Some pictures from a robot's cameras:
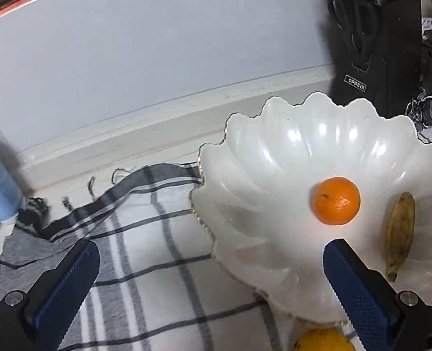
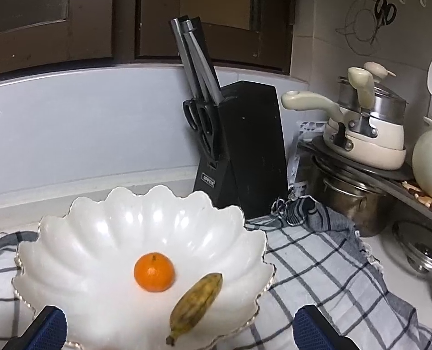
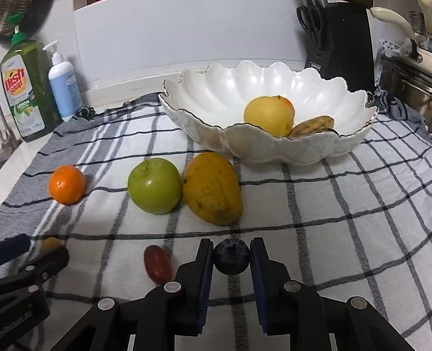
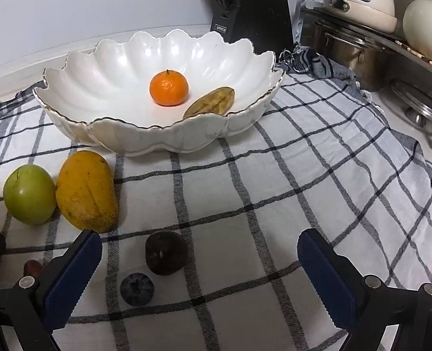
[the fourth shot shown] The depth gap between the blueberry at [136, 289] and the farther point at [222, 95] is 128 mm.
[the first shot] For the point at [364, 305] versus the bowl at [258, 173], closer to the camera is the point at [364, 305].
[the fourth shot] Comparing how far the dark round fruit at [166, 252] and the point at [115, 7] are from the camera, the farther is the point at [115, 7].
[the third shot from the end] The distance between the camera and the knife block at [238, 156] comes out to 420 mm.
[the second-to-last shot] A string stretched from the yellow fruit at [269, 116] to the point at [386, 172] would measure 173 mm.
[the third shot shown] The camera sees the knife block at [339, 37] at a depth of 305 mm.
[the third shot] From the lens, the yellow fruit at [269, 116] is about 227 mm away.
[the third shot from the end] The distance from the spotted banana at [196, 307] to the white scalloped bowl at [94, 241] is 183 mm.
